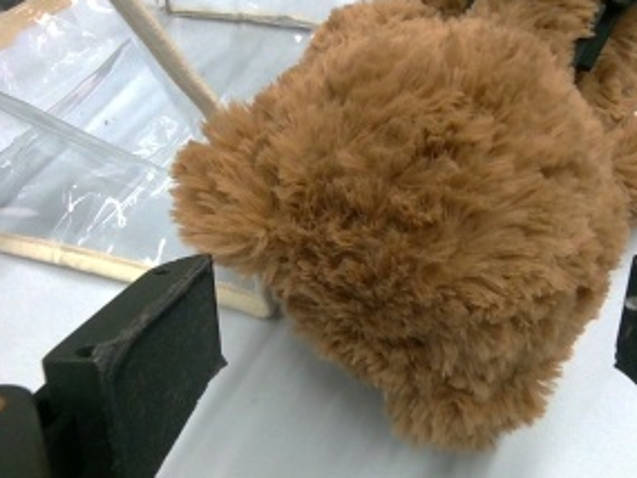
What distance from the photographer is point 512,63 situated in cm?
11.9

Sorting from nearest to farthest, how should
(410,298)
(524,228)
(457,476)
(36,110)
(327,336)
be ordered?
(524,228) < (410,298) < (327,336) < (457,476) < (36,110)

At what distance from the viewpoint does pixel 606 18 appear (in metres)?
0.180

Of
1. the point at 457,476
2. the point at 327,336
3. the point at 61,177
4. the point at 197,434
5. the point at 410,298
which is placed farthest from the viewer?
the point at 61,177

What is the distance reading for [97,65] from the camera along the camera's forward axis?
37.0 centimetres

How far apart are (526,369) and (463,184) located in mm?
61

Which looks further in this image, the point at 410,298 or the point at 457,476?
the point at 457,476

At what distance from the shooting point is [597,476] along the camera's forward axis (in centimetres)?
16.8

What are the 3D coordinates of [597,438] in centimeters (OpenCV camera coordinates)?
(10.9, 7.8, 17.5)

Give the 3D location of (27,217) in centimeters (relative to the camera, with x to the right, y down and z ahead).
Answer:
(-15.5, -1.1, 28.1)

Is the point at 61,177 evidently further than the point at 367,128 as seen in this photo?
Yes

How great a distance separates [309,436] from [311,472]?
13 millimetres

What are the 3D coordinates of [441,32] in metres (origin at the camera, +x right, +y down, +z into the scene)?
(0.033, -0.055, 0.126)

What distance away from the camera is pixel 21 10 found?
1.351 feet

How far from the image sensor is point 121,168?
29.9 cm

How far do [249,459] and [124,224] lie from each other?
5.71 inches

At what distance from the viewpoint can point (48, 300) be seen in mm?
247

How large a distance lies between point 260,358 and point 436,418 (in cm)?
9.5

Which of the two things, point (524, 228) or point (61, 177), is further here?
point (61, 177)

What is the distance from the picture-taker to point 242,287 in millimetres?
235

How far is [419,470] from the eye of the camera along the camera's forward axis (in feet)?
0.586

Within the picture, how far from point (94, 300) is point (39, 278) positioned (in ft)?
0.115

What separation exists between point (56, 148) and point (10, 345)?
133mm
